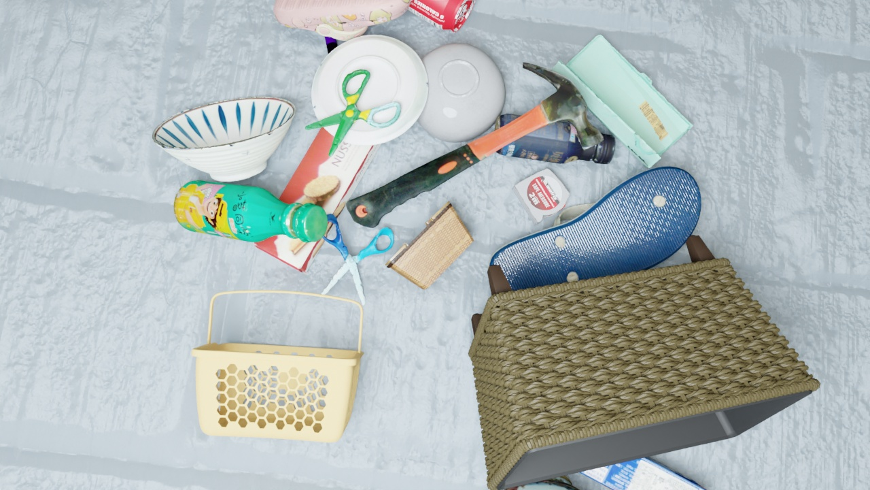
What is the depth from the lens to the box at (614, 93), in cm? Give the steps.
Edge pixels: (579, 51), (670, 146)
Actual size across the line of sight ≈ 17.8 cm
Apparent size = √((670 − 579)² + (146 − 51)²) = 132 px
Focal length ≈ 620 px
Distance from the camera = focal length × actual size / apparent size = 620 × 17.8 / 132 = 83.6 cm
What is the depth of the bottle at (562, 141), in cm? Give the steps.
Edge pixels: (494, 127), (614, 145)
Actual size across the line of sight ≈ 16.3 cm
Apparent size = √((614 − 494)² + (145 − 127)²) = 121 px
Distance from the camera = focal length × actual size / apparent size = 620 × 16.3 / 121 = 83.5 cm
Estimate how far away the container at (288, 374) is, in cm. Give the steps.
Edge pixels: (191, 355), (362, 355)
Actual size across the line of sight ≈ 20.5 cm
Apparent size = 362 − 191 = 171 px
Distance from the camera = focal length × actual size / apparent size = 620 × 20.5 / 171 = 74.3 cm
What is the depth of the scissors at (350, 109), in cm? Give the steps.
Edge pixels: (307, 129), (368, 71)
Actual size across the line of sight ≈ 10.7 cm
Apparent size = √((368 − 307)² + (129 − 71)²) = 84 px
Distance from the camera = focal length × actual size / apparent size = 620 × 10.7 / 84 = 79.0 cm
